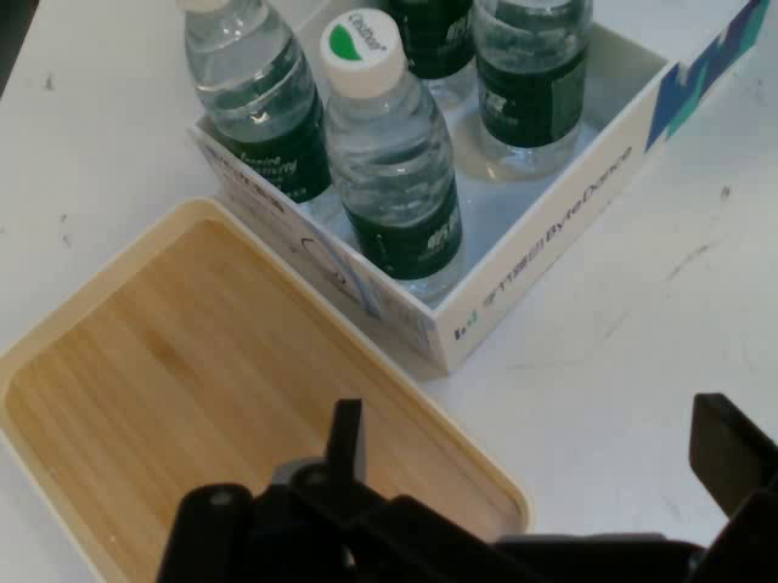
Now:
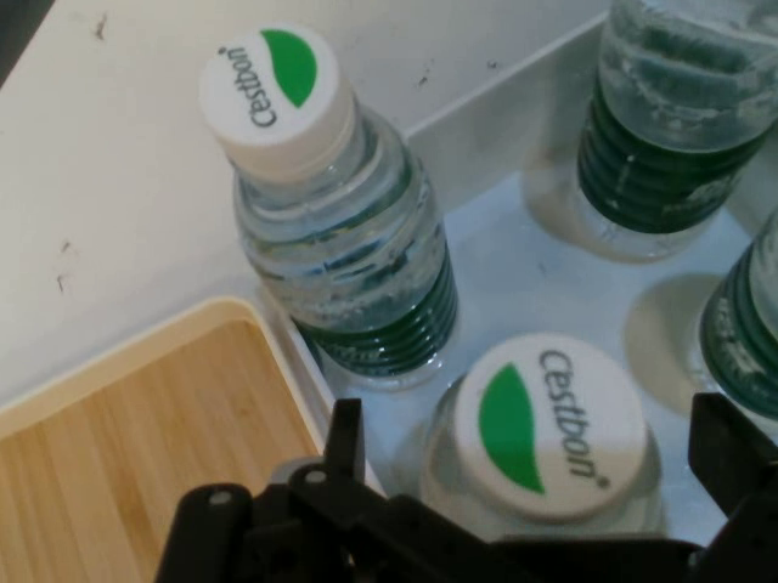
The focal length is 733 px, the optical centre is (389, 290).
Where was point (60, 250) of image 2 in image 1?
[60, 222]
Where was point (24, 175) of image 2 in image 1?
[18, 185]
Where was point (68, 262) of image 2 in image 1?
[68, 227]
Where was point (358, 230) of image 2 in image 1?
[262, 43]
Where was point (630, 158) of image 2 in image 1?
[410, 18]
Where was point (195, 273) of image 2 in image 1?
[162, 206]
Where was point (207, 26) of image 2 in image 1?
[125, 60]
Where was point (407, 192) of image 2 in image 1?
[284, 24]
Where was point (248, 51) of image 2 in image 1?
out of view
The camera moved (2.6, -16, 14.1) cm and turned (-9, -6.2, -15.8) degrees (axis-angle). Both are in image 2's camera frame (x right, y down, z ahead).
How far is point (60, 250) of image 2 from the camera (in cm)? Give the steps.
Same point in image 1: (60, 222)
Lens distortion: small
Corrected for the turn = (60, 222) rotated by (9, 6.2, 15.8) degrees = (187, 33)
Parallax in y = 33 - 250 = -217 px
Pixels from centre = 33 - 290 = -257 px
Depth = (focal length * move down - pixels from centre * move ahead) / parallax = (733 * (-16) - (-257) * 14.1) / (-217) = (-11728 - (-3623.7)) / (-217) = -8104.3 / (-217) = 37.3 cm
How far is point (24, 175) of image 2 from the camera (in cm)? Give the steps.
Same point in image 1: (18, 185)
Lens distortion: small
Corrected for the turn = (18, 185) rotated by (9, 6.2, 15.8) degrees = (155, -15)
Parallax in y = -15 - 175 = -190 px
Pixels from centre = -15 - 290 = -305 px
Depth = (focal length * move down - pixels from centre * move ahead) / parallax = (733 * (-16) - (-305) * 14.1) / (-190) = (-11728 - (-4300.5)) / (-190) = -7427.5 / (-190) = 39.1 cm
